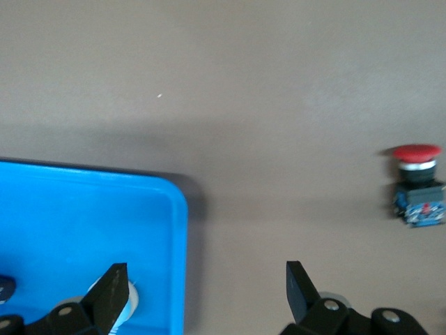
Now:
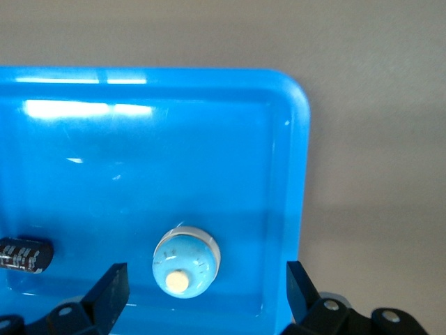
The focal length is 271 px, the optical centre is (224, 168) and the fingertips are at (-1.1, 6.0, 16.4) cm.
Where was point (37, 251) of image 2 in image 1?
[1, 287]
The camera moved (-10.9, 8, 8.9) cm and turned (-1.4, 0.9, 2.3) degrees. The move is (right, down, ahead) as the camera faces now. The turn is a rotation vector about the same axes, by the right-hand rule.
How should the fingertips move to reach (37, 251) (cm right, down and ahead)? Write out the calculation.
In image 1: (1, 287)
Lens distortion: small
Without the rotation = (1, 287) rotated by (1.4, -0.9, -2.3) degrees = (1, 290)
Parallax in y = 290 - 251 = 39 px
Pixels from centre = 290 - 168 = 122 px
Depth = (focal length × move down - pixels from centre × move ahead) / parallax = (271 × 8 - 122 × 8.9) / 39 = (2168 - 1085.8) / 39 = 1082.2 / 39 = 27.7 cm
Right of the camera ≈ -19.4 cm
Down from the camera ≈ 8.6 cm
Offset = (right, down, depth) - fingertips = (-19.4, 8.6, 27.7) - (-1.1, 6.0, 16.4) = (-18.3, 2.6, 11.3) cm
If I closed now, would that point be between the fingertips? no
